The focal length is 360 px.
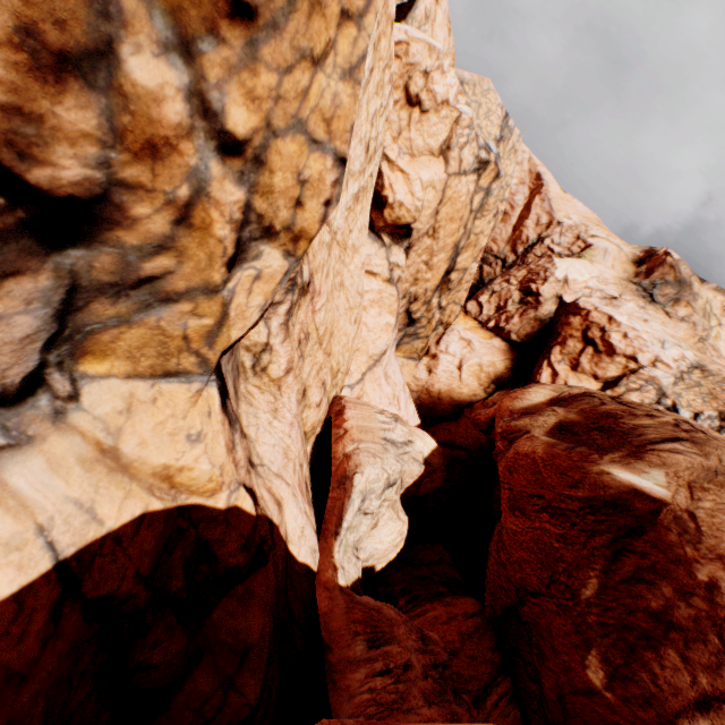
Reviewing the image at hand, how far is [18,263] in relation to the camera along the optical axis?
488cm

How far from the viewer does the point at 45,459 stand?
254 inches

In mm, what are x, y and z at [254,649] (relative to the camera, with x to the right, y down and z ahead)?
(-2467, 6548, 8266)

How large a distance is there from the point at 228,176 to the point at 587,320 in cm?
3155

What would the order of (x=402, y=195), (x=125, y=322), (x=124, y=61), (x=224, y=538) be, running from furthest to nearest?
1. (x=402, y=195)
2. (x=224, y=538)
3. (x=125, y=322)
4. (x=124, y=61)

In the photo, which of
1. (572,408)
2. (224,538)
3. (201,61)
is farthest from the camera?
(572,408)

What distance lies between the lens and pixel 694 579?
31.8 feet

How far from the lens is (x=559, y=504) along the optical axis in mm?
13141

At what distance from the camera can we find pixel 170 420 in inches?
304

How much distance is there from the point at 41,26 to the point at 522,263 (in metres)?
44.2

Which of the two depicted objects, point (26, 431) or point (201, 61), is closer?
point (201, 61)

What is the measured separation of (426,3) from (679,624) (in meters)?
30.4

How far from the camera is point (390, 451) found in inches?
642

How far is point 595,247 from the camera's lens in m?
38.0

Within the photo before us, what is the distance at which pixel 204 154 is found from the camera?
5.34 metres

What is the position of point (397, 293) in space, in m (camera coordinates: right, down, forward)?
(2.19, -4.34, 22.95)

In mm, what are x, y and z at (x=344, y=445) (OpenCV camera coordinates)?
(-749, 3551, 15461)

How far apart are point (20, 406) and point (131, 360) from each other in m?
1.81

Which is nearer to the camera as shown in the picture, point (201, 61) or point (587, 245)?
point (201, 61)

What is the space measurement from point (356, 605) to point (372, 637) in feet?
2.99

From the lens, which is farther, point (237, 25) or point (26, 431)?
point (26, 431)

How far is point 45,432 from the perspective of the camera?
6441 mm

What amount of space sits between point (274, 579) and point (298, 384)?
6.53 meters
